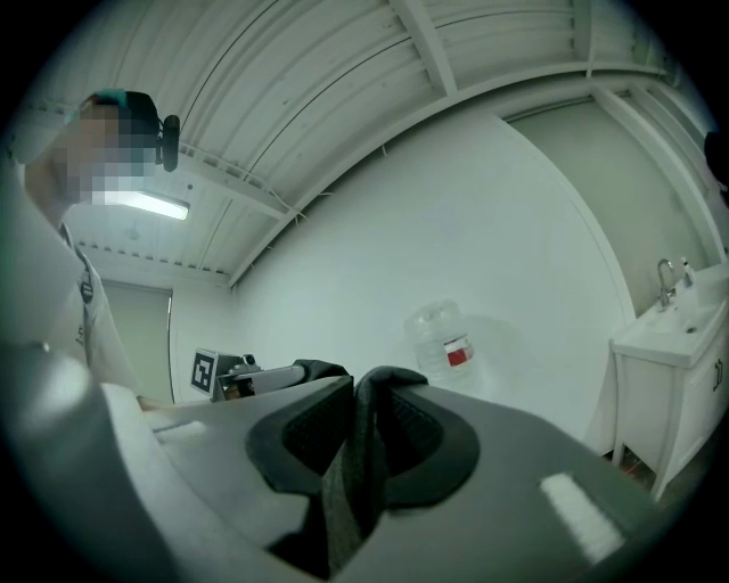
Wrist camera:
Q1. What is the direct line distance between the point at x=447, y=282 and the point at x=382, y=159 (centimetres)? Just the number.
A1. 118.1

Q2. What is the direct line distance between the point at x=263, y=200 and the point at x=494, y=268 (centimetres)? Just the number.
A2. 192.8

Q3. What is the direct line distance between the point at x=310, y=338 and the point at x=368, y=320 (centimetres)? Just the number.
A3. 60.9

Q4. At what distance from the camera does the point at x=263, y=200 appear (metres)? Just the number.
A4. 1.417

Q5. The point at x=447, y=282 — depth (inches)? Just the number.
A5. 35.7

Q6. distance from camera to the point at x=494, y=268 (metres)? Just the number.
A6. 0.775

